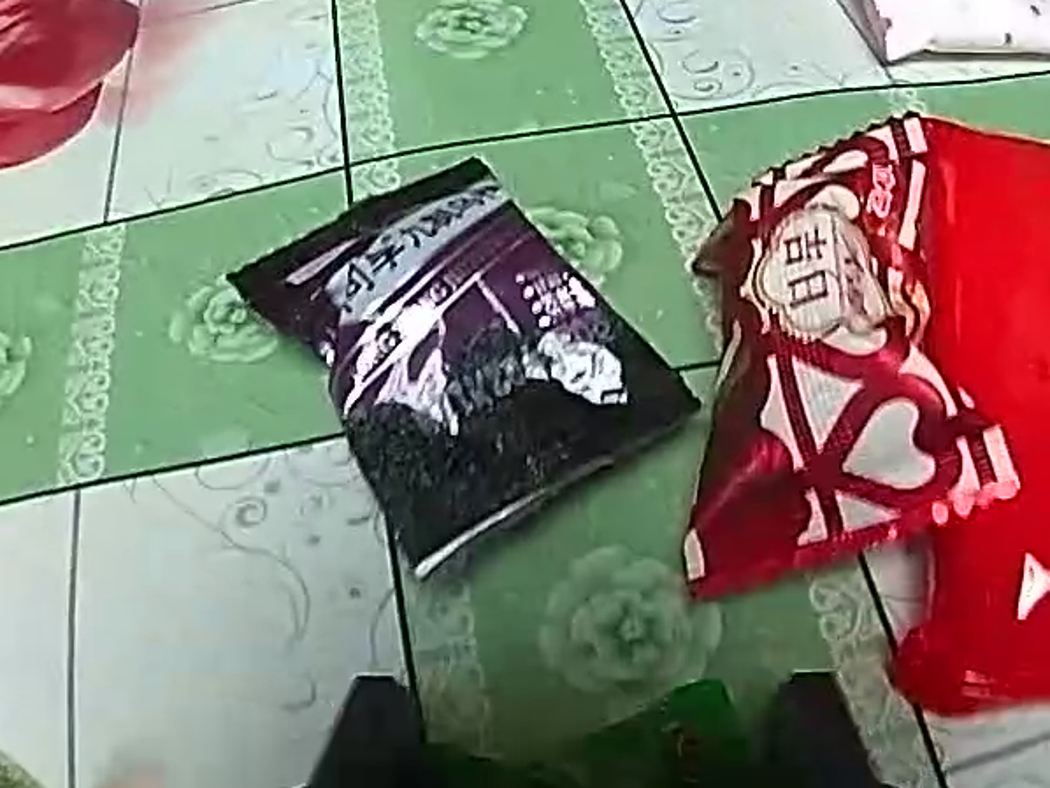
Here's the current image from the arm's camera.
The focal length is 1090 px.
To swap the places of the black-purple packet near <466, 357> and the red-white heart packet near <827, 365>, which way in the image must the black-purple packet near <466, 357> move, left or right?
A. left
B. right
B
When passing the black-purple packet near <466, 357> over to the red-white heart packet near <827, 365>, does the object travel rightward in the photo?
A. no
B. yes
B
